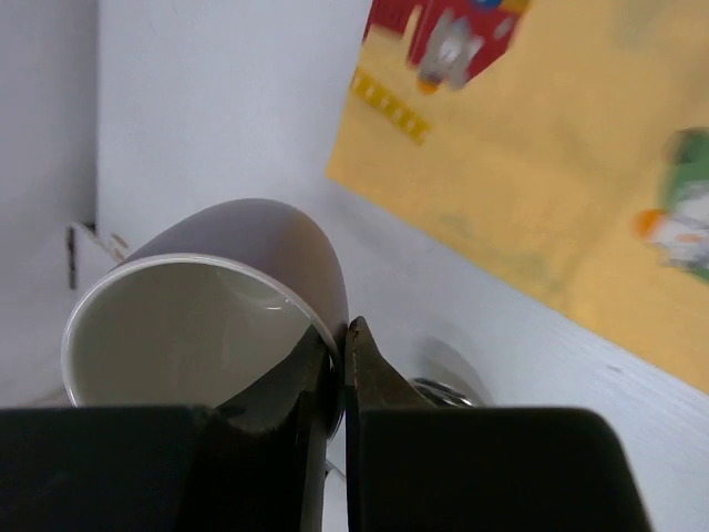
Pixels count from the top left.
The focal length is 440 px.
The distance from the camera to point <641, 68> is 17.2cm.
The distance from the camera to point <586, 63> is 18.2cm.
The distance from the camera to point <440, 357> is 26.9cm.
